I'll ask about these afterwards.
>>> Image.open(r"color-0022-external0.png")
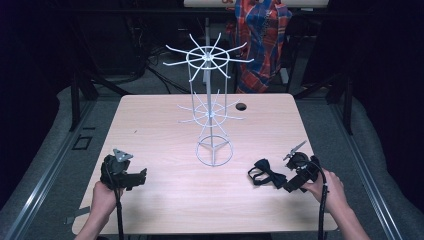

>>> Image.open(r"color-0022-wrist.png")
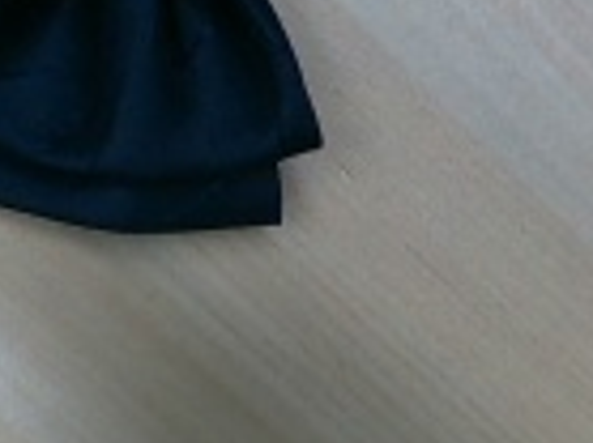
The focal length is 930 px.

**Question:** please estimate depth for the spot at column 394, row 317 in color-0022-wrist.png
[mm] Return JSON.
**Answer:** {"estimate_mm": 150}

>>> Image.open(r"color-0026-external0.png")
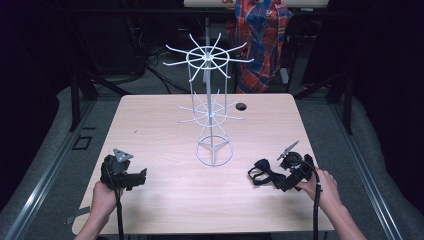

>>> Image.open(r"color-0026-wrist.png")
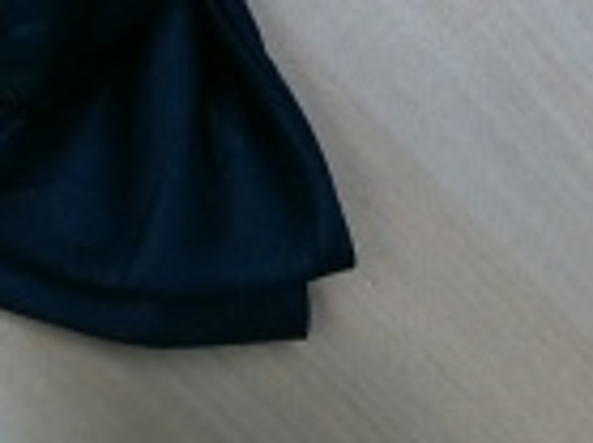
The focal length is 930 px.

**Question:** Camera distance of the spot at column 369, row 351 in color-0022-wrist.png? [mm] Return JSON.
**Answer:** {"estimate_mm": 150}

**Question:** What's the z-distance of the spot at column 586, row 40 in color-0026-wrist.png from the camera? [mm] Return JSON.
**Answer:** {"estimate_mm": 150}

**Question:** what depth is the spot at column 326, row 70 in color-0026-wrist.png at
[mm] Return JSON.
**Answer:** {"estimate_mm": 141}

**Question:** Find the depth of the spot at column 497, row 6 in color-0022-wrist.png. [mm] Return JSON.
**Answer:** {"estimate_mm": 150}

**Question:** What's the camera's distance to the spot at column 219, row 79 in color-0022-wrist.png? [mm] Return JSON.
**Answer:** {"estimate_mm": 130}

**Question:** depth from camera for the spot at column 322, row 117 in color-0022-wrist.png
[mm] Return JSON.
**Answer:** {"estimate_mm": 146}

